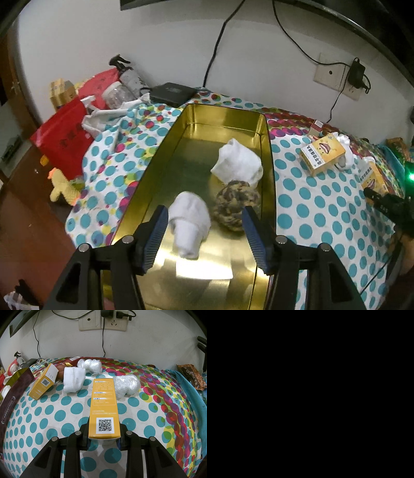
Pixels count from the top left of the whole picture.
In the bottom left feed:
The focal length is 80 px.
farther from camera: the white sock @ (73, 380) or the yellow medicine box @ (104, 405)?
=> white sock
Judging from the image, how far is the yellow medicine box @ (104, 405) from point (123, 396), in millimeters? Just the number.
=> 83
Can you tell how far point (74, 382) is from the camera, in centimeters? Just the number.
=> 14.4
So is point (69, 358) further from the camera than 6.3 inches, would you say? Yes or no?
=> yes
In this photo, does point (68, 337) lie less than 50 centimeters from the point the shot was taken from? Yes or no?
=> yes
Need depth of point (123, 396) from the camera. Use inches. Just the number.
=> 6.3
